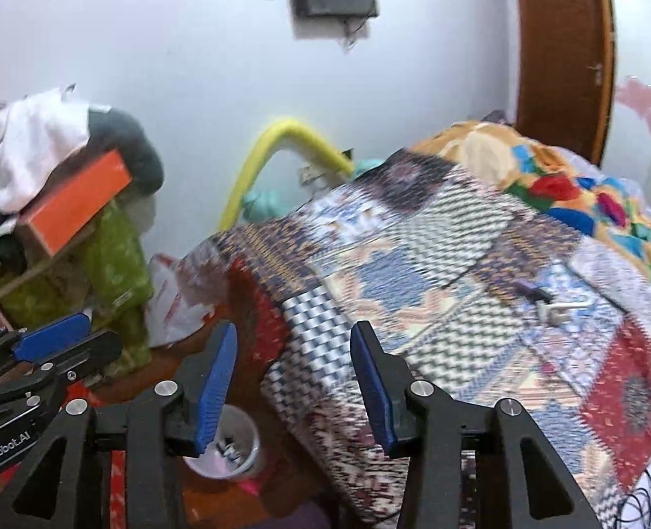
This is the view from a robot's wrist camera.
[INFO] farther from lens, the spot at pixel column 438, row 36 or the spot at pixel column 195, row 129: The spot at pixel column 438, row 36
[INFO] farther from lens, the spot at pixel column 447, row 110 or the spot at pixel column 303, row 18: The spot at pixel column 447, row 110
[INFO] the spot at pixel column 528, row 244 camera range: 52.7 cm
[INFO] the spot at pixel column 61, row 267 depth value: 52.7 cm
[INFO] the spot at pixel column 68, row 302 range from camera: 57.8 cm
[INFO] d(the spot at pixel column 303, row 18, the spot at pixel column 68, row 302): 130.9 cm
